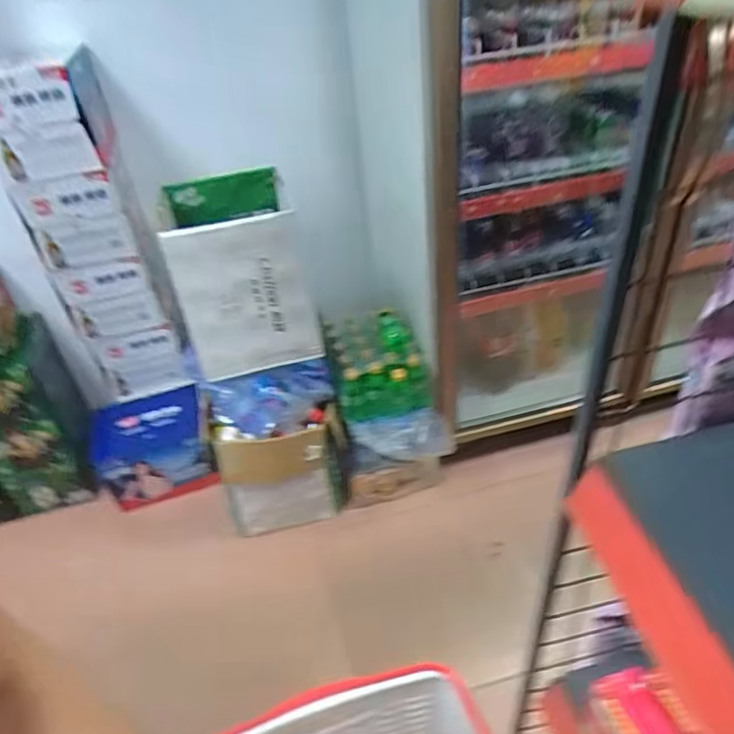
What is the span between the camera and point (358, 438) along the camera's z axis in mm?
1524

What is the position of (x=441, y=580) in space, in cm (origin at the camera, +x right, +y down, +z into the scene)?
(18.8, 54.0, 145.0)

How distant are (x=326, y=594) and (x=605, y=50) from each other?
1430 millimetres

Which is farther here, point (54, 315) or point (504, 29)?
point (54, 315)

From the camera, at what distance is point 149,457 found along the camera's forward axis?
1683 millimetres

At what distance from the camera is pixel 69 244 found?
1.618m

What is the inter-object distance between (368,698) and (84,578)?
4.212ft

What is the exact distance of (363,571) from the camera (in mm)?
1528

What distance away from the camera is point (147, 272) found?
1.709 meters

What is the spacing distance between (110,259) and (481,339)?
107.9 centimetres

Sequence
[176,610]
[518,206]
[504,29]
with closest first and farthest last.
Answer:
[504,29] < [518,206] < [176,610]

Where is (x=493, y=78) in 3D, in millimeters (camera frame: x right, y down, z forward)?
(253, -575, 1137)

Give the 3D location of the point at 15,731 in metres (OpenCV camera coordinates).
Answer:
(-0.224, 0.232, 0.368)

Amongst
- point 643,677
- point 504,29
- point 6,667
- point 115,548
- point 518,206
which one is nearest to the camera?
point 6,667

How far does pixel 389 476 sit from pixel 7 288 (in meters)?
1.261

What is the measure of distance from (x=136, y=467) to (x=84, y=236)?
2.208 feet

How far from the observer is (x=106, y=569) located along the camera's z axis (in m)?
1.640

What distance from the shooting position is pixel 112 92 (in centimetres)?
168.7

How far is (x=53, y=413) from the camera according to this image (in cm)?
164.0

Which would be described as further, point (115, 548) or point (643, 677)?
point (115, 548)

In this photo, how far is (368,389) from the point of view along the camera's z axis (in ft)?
4.888

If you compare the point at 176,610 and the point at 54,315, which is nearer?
the point at 176,610

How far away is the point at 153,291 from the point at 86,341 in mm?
267
